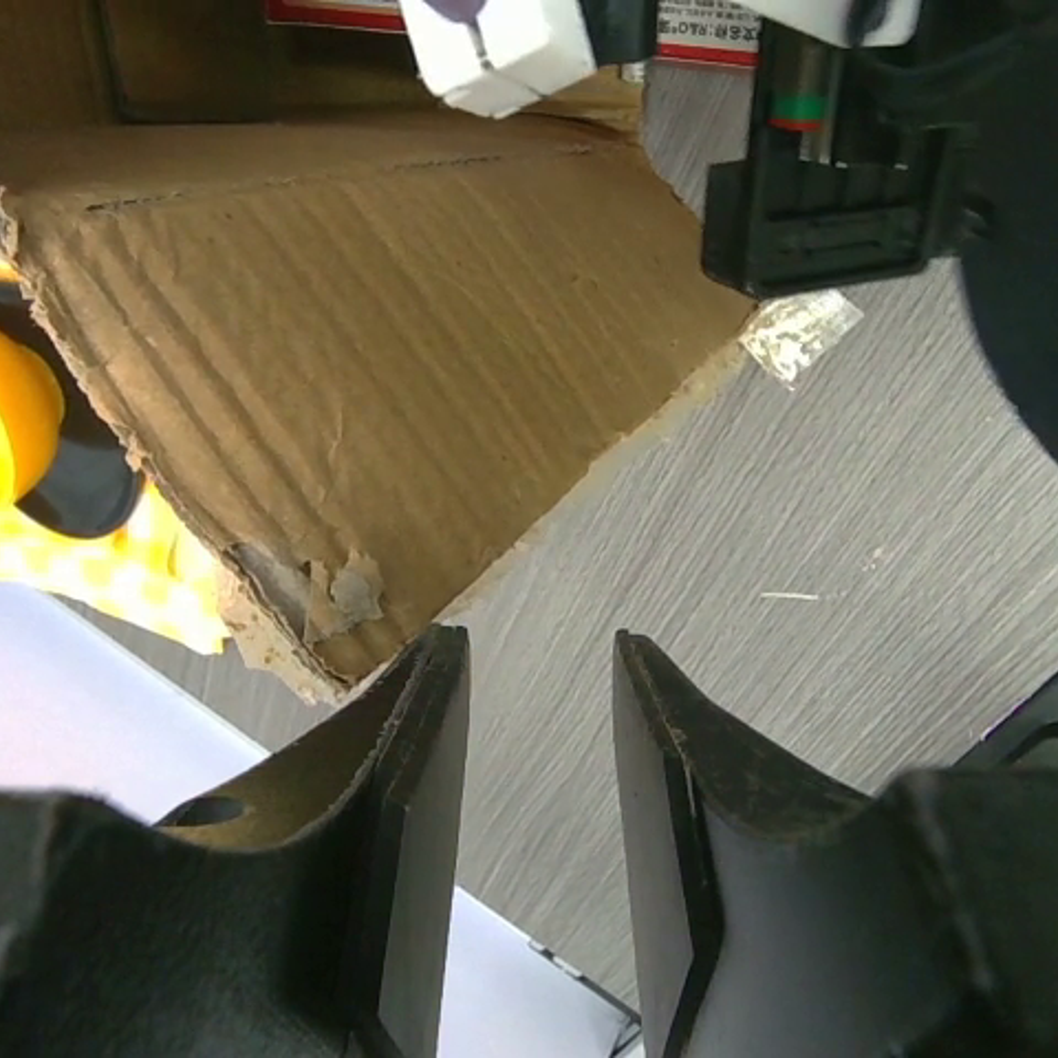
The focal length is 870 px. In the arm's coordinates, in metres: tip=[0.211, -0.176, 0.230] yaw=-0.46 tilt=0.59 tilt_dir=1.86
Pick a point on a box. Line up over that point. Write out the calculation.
Box: pixel (366, 325)
Where the gripper would land: (779, 351)
Offset right in the image ≈ -0.030 m
Offset up in the image ≈ 0.051 m
Image right, in the arm's axes = (cos(yaw), sin(yaw)) = (cos(-0.46), sin(-0.46)) = (0.896, -0.444)
Image up, in the arm's axes = (-sin(yaw), cos(yaw)) = (0.444, 0.896)
Move = offset right × image right + offset up × image up = -0.030 × (0.896, -0.444) + 0.051 × (0.444, 0.896) = (-0.004, 0.059) m
New position = tip + move = (0.211, -0.176) + (-0.004, 0.059) = (0.207, -0.117) m
Distance to move = √((-0.004)² + 0.059²) = 0.059 m
Lined up already (within 0.02 m)? 0.059 ≥ 0.02, so no
